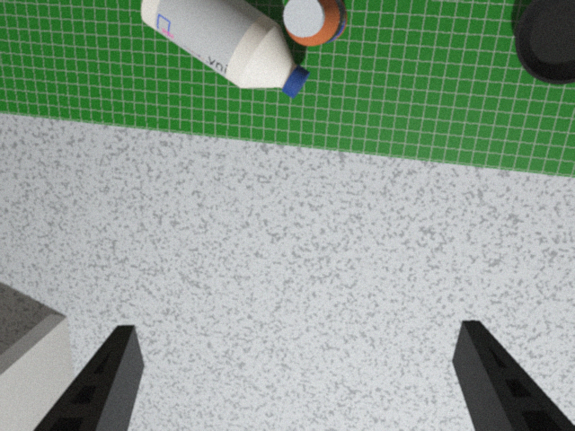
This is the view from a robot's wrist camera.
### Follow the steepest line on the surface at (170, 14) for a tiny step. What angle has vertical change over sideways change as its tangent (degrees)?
around 14°

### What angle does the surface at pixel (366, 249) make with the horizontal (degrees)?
around 0°

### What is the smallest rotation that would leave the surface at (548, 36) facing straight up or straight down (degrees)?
around 0°

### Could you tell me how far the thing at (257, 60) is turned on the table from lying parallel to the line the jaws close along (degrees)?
around 33°

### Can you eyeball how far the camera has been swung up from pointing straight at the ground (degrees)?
around 24°

